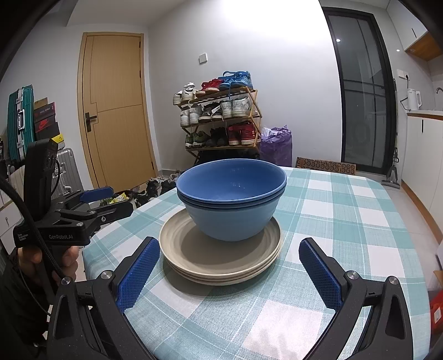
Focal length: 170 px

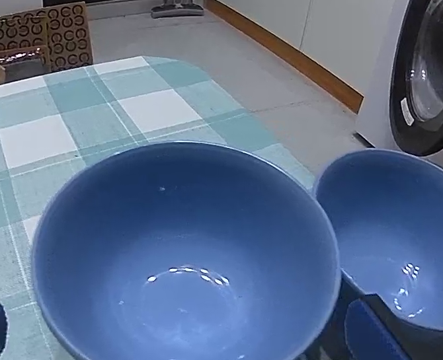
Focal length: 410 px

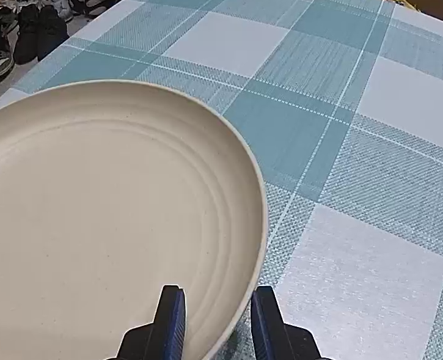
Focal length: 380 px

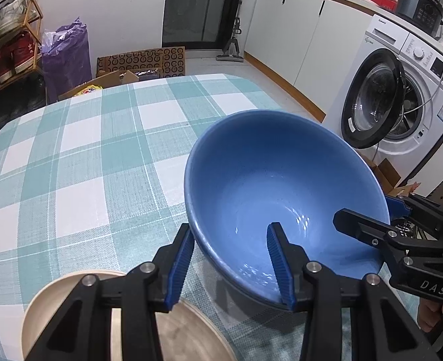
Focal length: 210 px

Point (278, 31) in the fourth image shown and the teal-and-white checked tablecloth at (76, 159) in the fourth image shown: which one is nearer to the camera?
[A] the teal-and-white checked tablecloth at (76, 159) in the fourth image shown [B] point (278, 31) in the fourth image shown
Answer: A
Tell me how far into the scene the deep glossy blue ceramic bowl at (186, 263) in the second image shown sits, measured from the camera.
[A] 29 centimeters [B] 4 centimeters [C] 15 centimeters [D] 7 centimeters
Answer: A
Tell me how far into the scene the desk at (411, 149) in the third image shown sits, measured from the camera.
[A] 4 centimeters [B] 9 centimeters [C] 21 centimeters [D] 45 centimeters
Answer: C
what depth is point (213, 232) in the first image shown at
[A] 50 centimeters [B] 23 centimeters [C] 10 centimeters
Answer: B
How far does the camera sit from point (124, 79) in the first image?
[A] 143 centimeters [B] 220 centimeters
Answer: A
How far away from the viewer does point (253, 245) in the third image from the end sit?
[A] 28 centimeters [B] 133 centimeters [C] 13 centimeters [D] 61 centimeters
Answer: A
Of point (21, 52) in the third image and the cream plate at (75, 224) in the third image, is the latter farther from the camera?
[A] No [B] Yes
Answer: A
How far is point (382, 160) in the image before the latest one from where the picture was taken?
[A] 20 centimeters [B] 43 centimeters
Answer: A
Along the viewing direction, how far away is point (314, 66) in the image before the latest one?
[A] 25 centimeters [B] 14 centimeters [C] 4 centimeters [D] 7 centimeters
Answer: A
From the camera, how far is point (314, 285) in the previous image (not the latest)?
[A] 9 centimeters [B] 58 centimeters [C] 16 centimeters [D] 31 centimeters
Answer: C
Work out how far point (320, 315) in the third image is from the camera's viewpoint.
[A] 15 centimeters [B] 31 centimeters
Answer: A
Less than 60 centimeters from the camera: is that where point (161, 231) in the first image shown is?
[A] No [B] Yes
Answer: B
